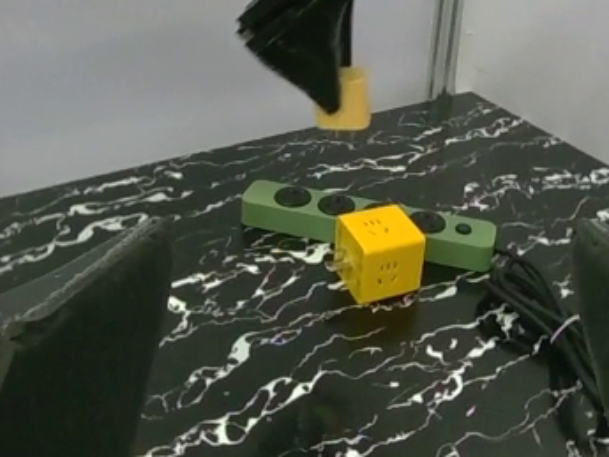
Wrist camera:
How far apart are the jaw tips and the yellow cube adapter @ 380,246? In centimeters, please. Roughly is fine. About 43 centimeters
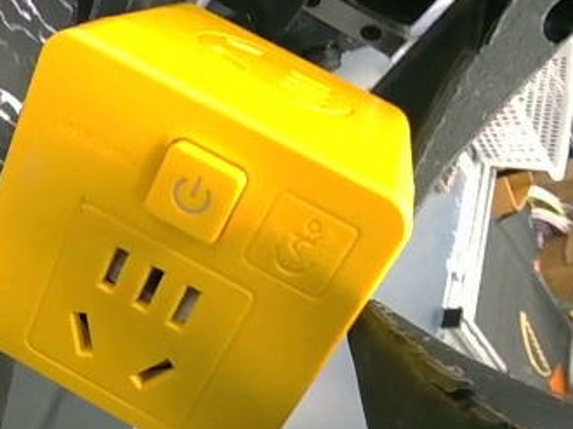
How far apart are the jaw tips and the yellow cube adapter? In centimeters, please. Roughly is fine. About 6 centimeters
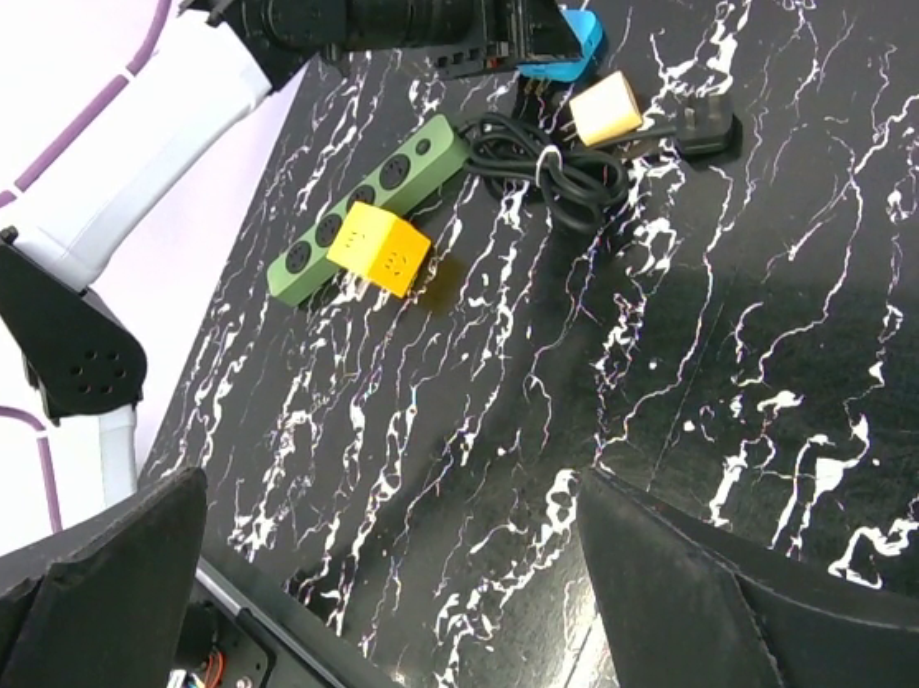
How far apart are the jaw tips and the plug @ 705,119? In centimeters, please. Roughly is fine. About 42 centimeters
